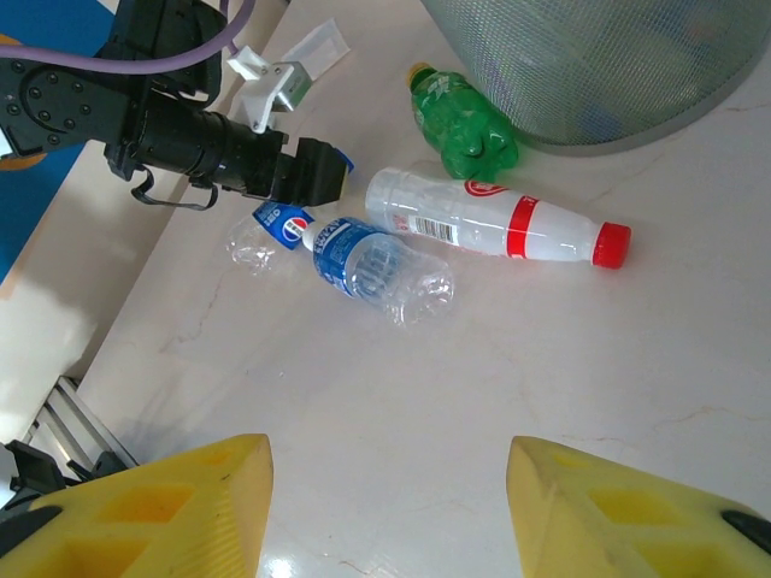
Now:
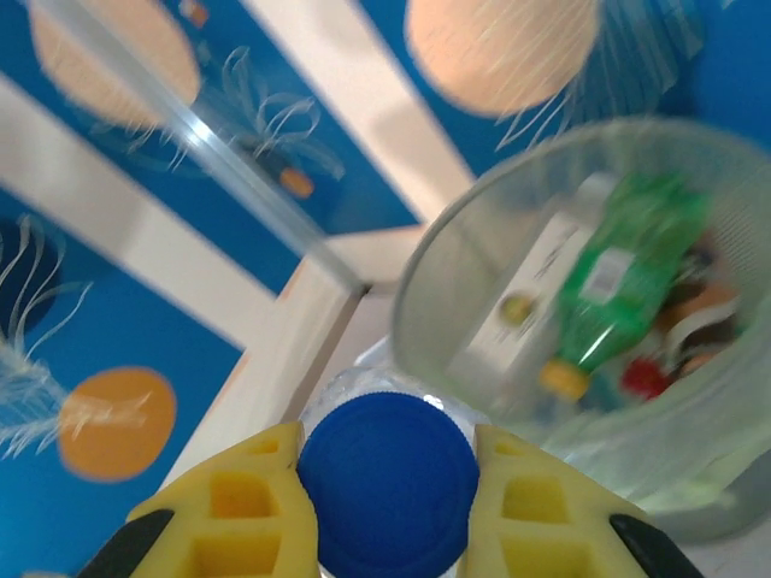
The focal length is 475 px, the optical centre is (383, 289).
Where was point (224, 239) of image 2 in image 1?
out of view
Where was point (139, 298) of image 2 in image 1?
out of view
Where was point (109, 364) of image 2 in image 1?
out of view
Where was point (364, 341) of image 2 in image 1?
[292, 41]
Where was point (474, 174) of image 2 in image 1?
out of view
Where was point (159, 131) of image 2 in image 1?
out of view
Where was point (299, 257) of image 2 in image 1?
out of view
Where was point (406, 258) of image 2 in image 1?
out of view
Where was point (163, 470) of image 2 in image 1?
[59, 170]
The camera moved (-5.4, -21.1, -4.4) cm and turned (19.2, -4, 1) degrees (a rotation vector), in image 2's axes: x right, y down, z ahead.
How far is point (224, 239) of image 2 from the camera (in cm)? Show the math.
Same point in image 1: out of view, so can't triangulate
Depth by eye ≈ 79.2 cm
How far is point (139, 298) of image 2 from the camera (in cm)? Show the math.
Same point in image 1: out of view, so can't triangulate
Depth by eye ≈ 70.0 cm
